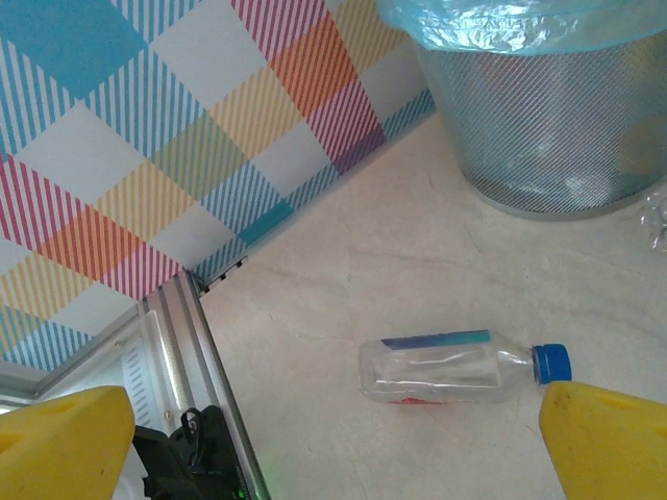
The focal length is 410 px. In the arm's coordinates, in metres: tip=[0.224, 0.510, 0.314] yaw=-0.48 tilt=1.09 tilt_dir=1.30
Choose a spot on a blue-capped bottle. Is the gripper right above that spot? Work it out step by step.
Blue-capped bottle: at (448, 367)
Going straight down, the gripper lands at: (480, 489)
Offset right in the image ≈ -0.003 m
Offset up in the image ≈ 0.086 m
Image right, in the arm's axes = (cos(yaw), sin(yaw)) = (cos(-0.48), sin(-0.48)) = (0.887, -0.462)
Image up, in the arm's axes = (-sin(yaw), cos(yaw)) = (0.462, 0.887)
Move = offset right × image right + offset up × image up = -0.003 × (0.887, -0.462) + 0.086 × (0.462, 0.887) = (0.037, 0.078) m
New position = tip + move = (0.224, 0.510) + (0.037, 0.078) = (0.261, 0.588) m
Length of the move = √(0.037² + 0.078²) = 0.086 m
Lined up (within 0.02 m)? 0.086 ≥ 0.02, so no
